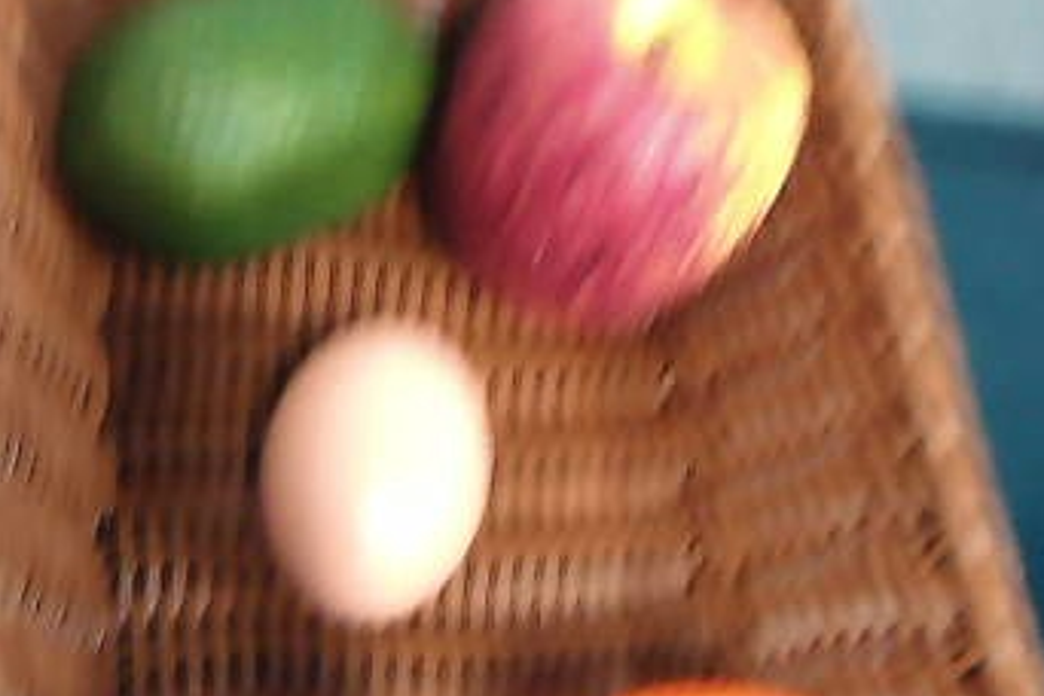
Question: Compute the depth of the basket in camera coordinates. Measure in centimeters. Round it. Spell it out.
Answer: twenty-one centimetres

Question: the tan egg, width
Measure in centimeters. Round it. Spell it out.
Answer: four centimetres

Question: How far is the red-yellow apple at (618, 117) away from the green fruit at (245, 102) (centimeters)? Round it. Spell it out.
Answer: seven centimetres

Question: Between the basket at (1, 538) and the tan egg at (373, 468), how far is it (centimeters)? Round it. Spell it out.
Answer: seven centimetres

